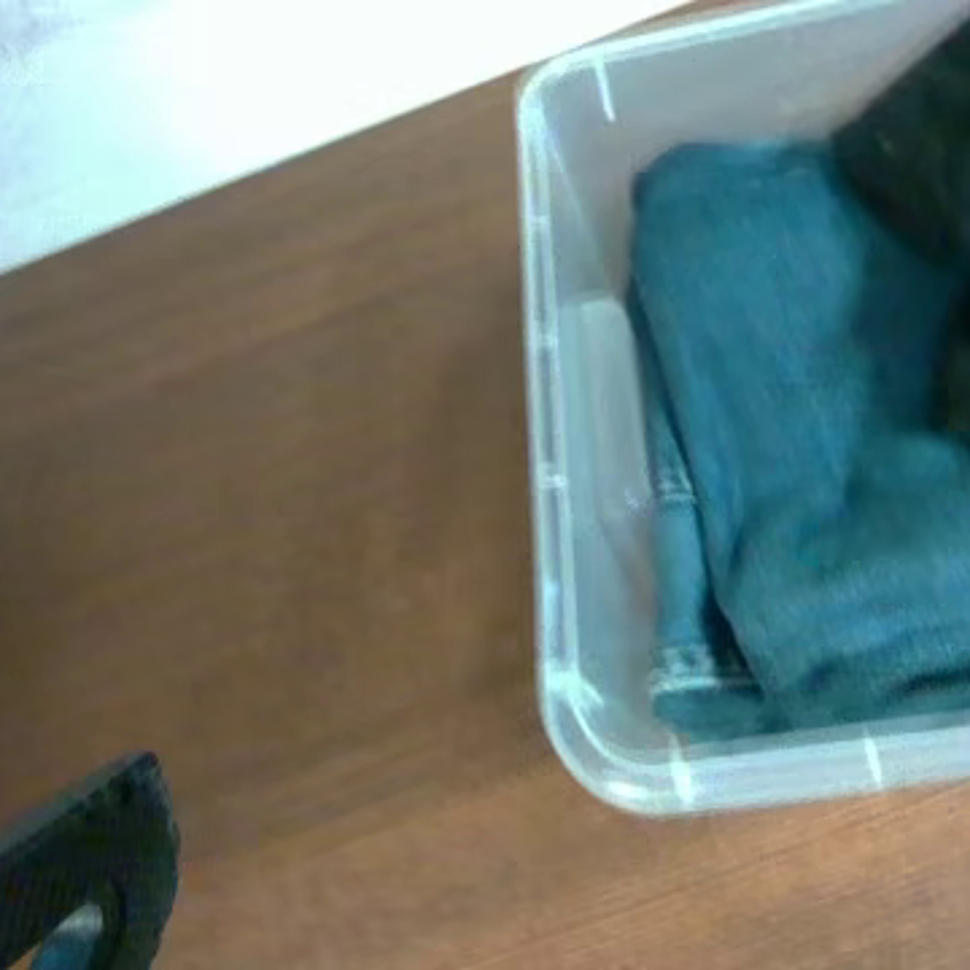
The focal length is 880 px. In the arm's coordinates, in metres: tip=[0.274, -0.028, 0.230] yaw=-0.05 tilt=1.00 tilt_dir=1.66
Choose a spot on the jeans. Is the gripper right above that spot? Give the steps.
Jeans: at (912, 575)
Where the gripper would land: (747, 935)
Offset right in the image ≈ 0.058 m
Offset up in the image ≈ 0.081 m
Image right, in the arm's axes = (cos(yaw), sin(yaw)) = (cos(-0.05), sin(-0.05)) = (0.999, -0.050)
Image up, in the arm's axes = (-sin(yaw), cos(yaw)) = (0.050, 0.999)
Move = offset right · image right + offset up · image up = 0.058 · (0.999, -0.050) + 0.081 · (0.050, 0.999) = (0.062, 0.078) m
Goal = tip + move = (0.274, -0.028) + (0.062, 0.078) = (0.336, 0.050) m
Length of the move = √(0.062² + 0.078²) = 0.100 m
Lined up (within 0.02 m)? 0.100 ≥ 0.02, so no
